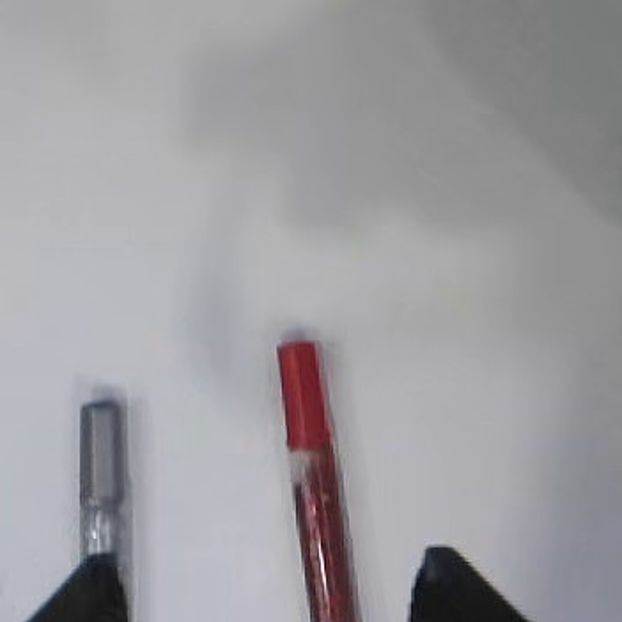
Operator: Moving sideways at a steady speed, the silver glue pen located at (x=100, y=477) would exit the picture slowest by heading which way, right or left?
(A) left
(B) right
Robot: B
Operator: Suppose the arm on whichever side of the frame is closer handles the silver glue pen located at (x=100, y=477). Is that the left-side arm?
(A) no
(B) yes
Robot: B
